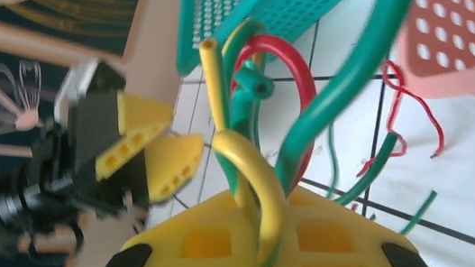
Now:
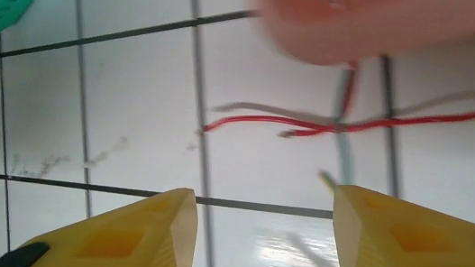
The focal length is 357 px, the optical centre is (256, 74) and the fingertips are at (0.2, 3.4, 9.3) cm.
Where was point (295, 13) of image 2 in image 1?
[425, 72]
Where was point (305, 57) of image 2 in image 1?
[423, 94]
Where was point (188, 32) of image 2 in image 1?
[377, 82]
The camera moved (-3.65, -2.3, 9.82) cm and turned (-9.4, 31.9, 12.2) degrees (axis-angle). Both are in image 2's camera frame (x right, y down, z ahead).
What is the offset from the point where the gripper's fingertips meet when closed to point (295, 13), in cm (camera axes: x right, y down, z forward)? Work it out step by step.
In image 1: (425, 72)
Lens distortion: small
With the camera's turn undone = (425, 72) rotated by (9.4, -31.9, -12.2) degrees = (207, 2)
Parallax in x = 207 - 295 = -88 px
Pixels from centre = 207 - 256 = -49 px
Depth = (focal length * move right - pixels from centre * move ahead) / parallax = (357 * (-3.65) - (-49) * 9.82) / (-88) = (-1303.05 - (-481.18)) / (-88) = -821.87 / (-88) = 9.3 cm
Right of the camera = (x - centre x) * depth / focal length = (295 - 256) * 9.3 / 357 = 1.0 cm
Down from the camera = (y - centre y) * depth / focal length = (13 - 74) * 9.3 / 357 = -1.6 cm
Offset = (right, down, depth) - fingertips = (1.0, -1.6, 9.3) - (0.2, 3.4, 9.3) = (0.8, -5.0, 0.0) cm
Between the fingers? no
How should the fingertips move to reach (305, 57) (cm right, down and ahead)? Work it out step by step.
In image 1: (423, 94)
Lens distortion: small
With the camera's turn undone = (423, 94) rotated by (9.4, -31.9, -12.2) degrees = (209, 23)
Parallax in x = 209 - 305 = -96 px
Pixels from centre = 209 - 256 = -47 px
Depth = (focal length * move right - pixels from centre * move ahead) / parallax = (357 * (-3.65) - (-47) * 9.82) / (-96) = (-1303.05 - (-461.54)) / (-96) = -841.51 / (-96) = 8.8 cm
Right of the camera = (x - centre x) * depth / focal length = (305 - 256) * 8.8 / 357 = 1.2 cm
Down from the camera = (y - centre y) * depth / focal length = (57 - 74) * 8.8 / 357 = -0.4 cm
Offset = (right, down, depth) - fingertips = (1.2, -0.4, 8.8) - (0.2, 3.4, 9.3) = (1.0, -3.8, -0.5) cm
Between the fingers? no
